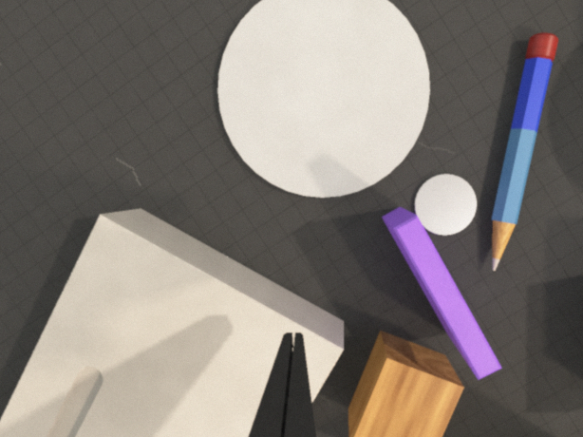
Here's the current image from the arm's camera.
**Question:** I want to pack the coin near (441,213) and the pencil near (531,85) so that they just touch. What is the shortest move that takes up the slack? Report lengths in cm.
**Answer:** 0.7

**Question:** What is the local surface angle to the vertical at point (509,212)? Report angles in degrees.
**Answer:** 89

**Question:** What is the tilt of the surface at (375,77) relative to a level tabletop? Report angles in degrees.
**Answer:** 0

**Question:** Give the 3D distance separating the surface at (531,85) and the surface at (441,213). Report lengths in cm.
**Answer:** 5.9

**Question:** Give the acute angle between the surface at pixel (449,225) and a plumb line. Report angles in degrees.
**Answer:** 90

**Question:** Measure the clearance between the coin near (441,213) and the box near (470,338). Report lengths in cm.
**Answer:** 0.4

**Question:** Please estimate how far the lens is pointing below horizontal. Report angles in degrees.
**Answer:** 82

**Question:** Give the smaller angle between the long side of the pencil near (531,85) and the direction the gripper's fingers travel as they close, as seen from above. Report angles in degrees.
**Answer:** 81

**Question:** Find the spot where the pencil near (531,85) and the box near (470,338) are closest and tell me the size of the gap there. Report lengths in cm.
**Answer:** 2.0

